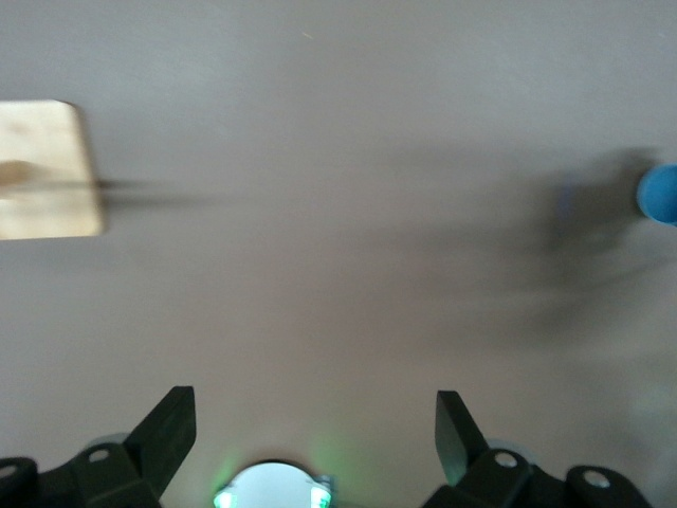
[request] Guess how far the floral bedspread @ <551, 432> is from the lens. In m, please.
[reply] No floral bedspread visible.
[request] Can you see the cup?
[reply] Yes.
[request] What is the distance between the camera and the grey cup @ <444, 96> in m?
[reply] Grey cup not found.
